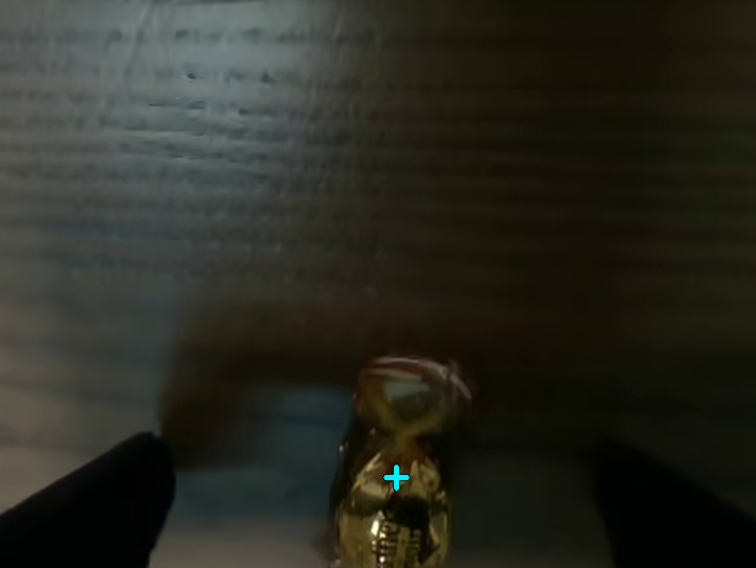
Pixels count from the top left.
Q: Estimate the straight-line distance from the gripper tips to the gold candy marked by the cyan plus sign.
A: My estimate: 1.3 centimeters.
